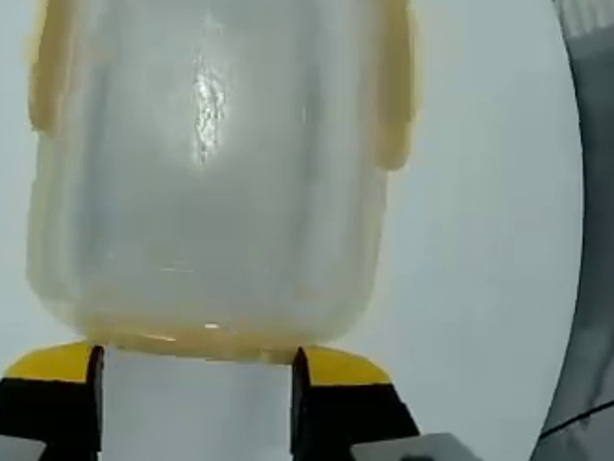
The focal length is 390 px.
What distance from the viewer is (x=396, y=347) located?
21.5cm

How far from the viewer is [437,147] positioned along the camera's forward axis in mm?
210

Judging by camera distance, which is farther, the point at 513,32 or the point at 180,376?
the point at 513,32

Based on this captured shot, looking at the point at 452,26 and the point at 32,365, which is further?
the point at 452,26

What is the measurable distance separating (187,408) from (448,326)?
0.506ft

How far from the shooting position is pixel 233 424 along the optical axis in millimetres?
192

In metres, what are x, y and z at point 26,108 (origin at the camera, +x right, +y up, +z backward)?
(-0.133, 0.057, -0.146)

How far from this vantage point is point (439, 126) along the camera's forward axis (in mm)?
210

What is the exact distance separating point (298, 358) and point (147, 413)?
12.1 cm

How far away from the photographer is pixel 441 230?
21.6cm

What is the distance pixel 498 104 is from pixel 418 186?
0.278 feet

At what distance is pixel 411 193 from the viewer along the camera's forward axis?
0.681ft

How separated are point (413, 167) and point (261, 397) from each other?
0.144m

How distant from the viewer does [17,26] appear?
0.454 ft

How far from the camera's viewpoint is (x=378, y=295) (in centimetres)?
20.7

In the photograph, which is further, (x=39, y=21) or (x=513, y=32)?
(x=513, y=32)

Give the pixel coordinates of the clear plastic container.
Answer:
(208, 108)

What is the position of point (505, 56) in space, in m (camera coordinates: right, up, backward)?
(0.144, 0.106, -0.224)
